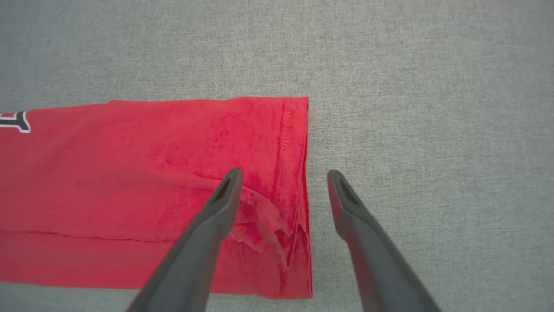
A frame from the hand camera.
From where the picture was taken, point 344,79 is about 15.0 cm away.
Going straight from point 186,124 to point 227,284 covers 11.6 cm.
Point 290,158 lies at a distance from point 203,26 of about 12.2 cm.
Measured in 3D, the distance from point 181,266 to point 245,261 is 9.6 cm.
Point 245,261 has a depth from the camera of 14.7 cm.
